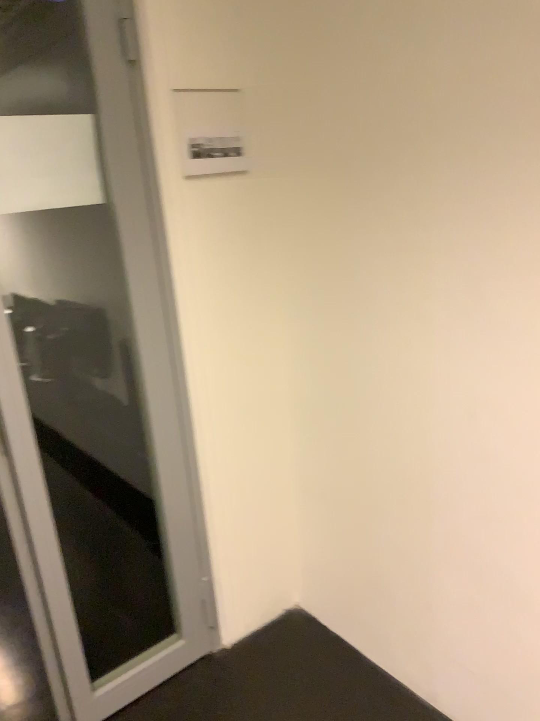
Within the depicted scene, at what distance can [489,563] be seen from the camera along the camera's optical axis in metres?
1.44

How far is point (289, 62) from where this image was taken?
5.00ft

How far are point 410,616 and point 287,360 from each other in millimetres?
807

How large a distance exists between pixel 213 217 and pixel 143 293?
0.30 metres

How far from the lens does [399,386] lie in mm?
1509

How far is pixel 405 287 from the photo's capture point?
1.42 metres

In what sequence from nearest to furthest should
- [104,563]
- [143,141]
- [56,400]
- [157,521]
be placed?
[143,141] → [157,521] → [104,563] → [56,400]

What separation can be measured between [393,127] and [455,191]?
0.21 m

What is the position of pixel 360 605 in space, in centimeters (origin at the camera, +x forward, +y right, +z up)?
(187, 28, -78)

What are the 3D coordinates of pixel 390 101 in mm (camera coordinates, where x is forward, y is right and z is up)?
(1322, 268, 551)

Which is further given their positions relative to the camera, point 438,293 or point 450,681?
point 450,681

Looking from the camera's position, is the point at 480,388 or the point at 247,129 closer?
the point at 480,388

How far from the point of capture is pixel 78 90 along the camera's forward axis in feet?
8.11

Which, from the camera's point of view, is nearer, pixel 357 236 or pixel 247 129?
pixel 357 236

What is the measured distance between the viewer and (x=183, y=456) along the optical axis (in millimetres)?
1781

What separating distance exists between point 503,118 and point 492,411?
0.61 meters

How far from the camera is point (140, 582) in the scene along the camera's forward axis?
92.5 inches

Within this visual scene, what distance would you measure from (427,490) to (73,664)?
42.9 inches

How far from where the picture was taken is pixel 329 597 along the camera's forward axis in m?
1.98

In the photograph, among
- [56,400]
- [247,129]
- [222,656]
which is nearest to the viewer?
[247,129]

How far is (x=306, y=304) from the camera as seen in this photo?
173 cm

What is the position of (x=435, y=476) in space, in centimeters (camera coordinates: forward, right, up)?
(149, 41, -31)

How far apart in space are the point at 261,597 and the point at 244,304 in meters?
1.02
